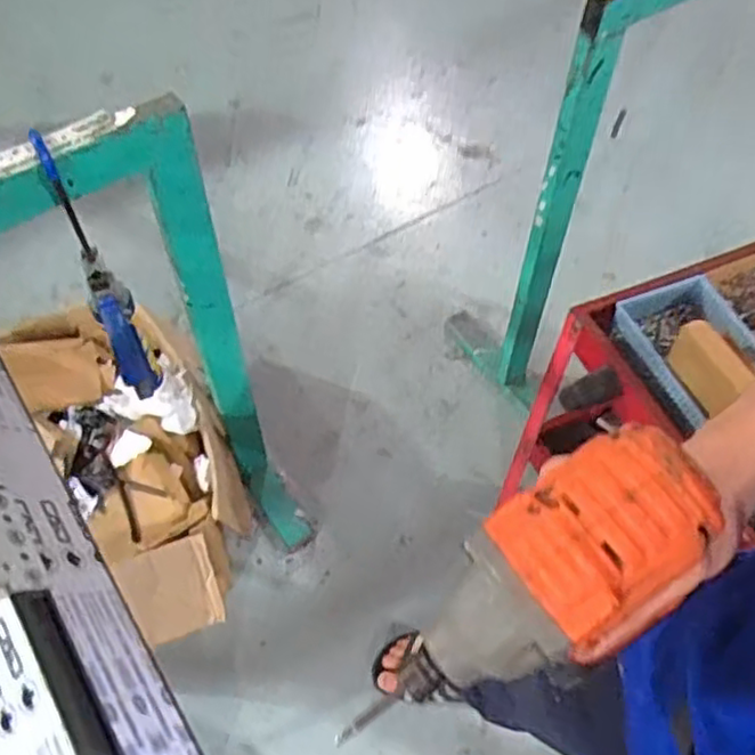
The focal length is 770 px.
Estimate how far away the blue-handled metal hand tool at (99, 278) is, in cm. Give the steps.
Edges: (47, 146), (139, 398)
True span parallel to the image plane ≈ 29.5 cm
Apparent span = √((139 - 47)² + (398 - 146)²) = 268 px
Depth = focal length × true span / apparent span = 770 × 29.5 / 268 = 84.8 cm
